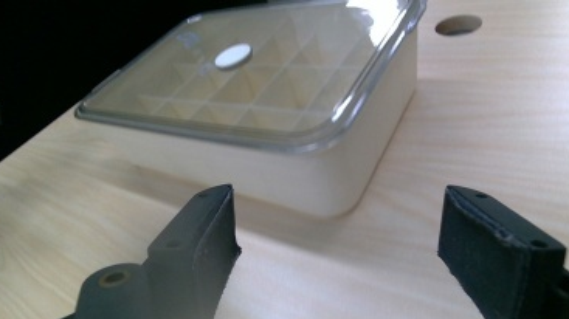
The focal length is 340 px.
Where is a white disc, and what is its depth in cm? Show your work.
Location: (231, 53)
Edges: (216, 64), (250, 48)
Span in the image = √((250 − 216)² + (64 − 48)²) = 38 px
True span ≈ 3.3 cm
Depth = focal length × true span / span in the image = 340 × 3.3 / 38 = 29.5 cm
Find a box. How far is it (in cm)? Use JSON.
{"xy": [290, 172], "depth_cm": 21.5}
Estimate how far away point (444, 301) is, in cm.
19.3
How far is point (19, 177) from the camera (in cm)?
44.4
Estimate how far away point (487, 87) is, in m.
0.301
